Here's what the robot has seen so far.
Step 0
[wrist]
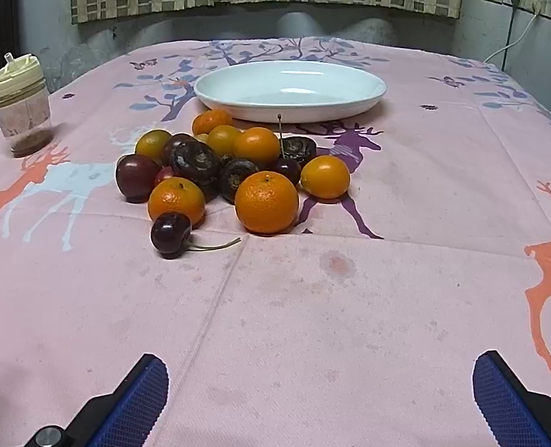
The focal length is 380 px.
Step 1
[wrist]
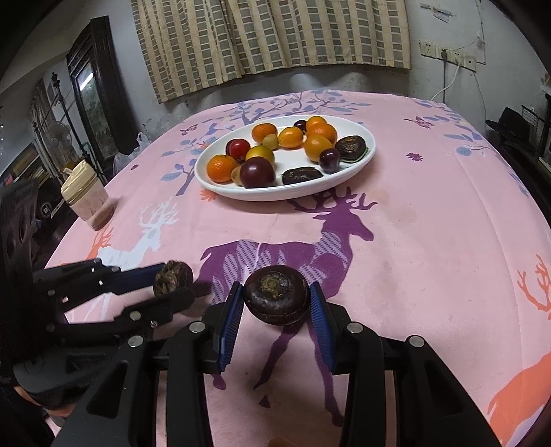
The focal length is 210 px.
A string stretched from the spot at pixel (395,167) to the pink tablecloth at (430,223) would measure 10.6 cm.
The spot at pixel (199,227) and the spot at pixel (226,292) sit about 9.3 cm from each other.
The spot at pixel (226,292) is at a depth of 17.2 cm.
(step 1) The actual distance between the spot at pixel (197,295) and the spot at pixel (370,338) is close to 15.0 cm.
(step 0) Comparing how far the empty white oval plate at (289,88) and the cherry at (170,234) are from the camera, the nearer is the cherry.
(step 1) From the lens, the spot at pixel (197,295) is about 17.4 cm away.
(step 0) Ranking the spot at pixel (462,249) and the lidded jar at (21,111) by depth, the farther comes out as the lidded jar at (21,111).
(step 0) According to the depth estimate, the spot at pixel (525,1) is 95.3 cm from the camera.
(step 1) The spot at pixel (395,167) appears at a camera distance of 24.0 cm.
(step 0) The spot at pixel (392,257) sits 24.2 cm from the camera.
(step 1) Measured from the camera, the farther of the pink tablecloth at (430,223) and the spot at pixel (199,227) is the spot at pixel (199,227).
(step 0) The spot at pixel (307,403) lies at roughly 16.1 cm from the camera.
